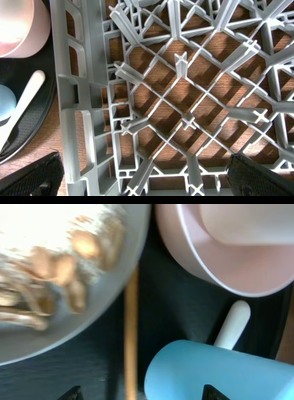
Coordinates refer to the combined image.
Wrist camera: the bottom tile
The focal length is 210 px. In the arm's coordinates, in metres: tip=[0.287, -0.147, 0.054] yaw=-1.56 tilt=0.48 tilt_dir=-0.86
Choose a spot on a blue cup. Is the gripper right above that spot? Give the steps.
Blue cup: at (228, 387)
Spot straight below the gripper: (110, 355)
Gap right in the image ≈ 0.041 m
Gap up in the image ≈ 0.002 m
Image right, in the arm's axes = (cos(yaw), sin(yaw)) = (cos(-1.56), sin(-1.56)) = (0.011, -1.000)
Image up, in the arm's axes = (-sin(yaw), cos(yaw)) = (1.000, 0.011)
Move = gap right · image right + gap up · image up = 0.041 · (0.011, -1.000) + 0.002 · (1.000, 0.011) = (0.002, -0.041) m
Target = tip + move = (0.287, -0.147) + (0.002, -0.041) = (0.289, -0.188) m
Length of the move = √(0.002² + (-0.041)²) = 0.041 m
Lined up (within 0.02 m)? 0.041 ≥ 0.02, so no
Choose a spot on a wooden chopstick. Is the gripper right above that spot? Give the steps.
Wooden chopstick: at (129, 347)
Spot straight below the gripper: (110, 355)
Gap right in the image ≈ 0.011 m
Gap up in the image ≈ 0.007 m
Image right, in the arm's axes = (cos(yaw), sin(yaw)) = (cos(-1.56), sin(-1.56)) = (0.011, -1.000)
Image up, in the arm's axes = (-sin(yaw), cos(yaw)) = (1.000, 0.011)
Move = gap right · image right + gap up · image up = 0.011 · (0.011, -1.000) + 0.007 · (1.000, 0.011) = (0.007, -0.011) m
Target = tip + move = (0.287, -0.147) + (0.007, -0.011) = (0.294, -0.158) m
Length of the move = √(0.007² + (-0.011)²) = 0.013 m
Lined up (within 0.02 m)? 0.013 < 0.02, so yes
